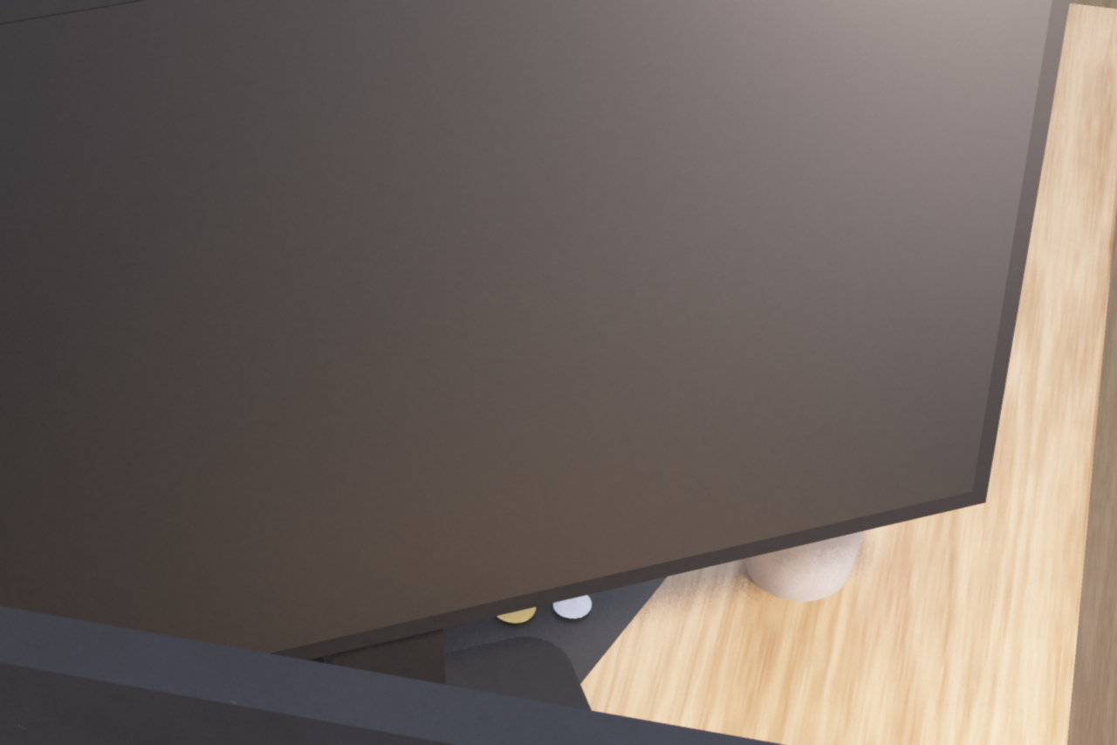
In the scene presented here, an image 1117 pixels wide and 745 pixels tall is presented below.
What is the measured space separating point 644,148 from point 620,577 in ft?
0.83

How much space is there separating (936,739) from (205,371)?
0.47 meters

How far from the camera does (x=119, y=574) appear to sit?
1.06m

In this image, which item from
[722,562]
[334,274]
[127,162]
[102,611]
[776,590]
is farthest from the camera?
[776,590]

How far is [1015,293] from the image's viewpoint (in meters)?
1.12

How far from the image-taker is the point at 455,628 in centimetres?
132.5

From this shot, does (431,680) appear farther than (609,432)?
Yes

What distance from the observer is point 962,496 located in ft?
3.96

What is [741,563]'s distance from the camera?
136.3 cm

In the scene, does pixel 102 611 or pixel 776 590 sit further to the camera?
pixel 776 590

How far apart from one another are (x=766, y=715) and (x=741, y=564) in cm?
11.0

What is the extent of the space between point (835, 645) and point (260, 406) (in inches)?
16.66

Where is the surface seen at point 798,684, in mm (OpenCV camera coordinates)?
(128, 167, 1296)

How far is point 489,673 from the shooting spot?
50.70 inches

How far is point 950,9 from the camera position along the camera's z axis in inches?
39.45

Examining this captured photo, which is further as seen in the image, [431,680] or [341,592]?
[431,680]

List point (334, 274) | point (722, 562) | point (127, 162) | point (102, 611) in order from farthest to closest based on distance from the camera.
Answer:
point (722, 562) > point (102, 611) > point (334, 274) > point (127, 162)

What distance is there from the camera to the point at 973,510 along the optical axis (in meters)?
1.40

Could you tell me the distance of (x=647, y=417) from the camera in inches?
43.39

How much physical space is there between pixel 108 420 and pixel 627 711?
389mm

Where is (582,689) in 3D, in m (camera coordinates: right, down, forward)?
(0.013, 0.168, 1.282)

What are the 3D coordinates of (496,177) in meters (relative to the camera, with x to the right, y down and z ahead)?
(-0.025, -0.079, 0.985)

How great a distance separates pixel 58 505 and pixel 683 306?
28.3cm
